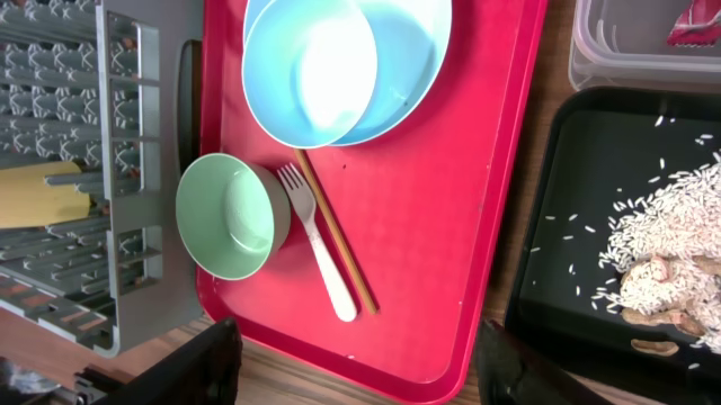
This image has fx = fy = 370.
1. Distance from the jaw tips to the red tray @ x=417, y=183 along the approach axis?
About 21.4 cm.
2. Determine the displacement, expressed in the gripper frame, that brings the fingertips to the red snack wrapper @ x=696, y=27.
19.6 cm right, 7.6 cm up and 16.3 cm forward.
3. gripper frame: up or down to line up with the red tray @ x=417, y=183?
Down.
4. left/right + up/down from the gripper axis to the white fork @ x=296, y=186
5.9 cm left and 6.0 cm down.
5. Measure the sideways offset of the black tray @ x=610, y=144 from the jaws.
17.3 cm right.
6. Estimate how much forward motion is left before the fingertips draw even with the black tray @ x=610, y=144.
About 17.3 cm.
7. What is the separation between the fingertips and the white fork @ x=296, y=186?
About 26.5 cm.
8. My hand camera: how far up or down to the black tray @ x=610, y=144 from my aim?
0.3 cm up.
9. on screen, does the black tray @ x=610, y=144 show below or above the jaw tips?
Above.
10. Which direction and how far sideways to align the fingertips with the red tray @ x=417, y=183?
4.9 cm right.
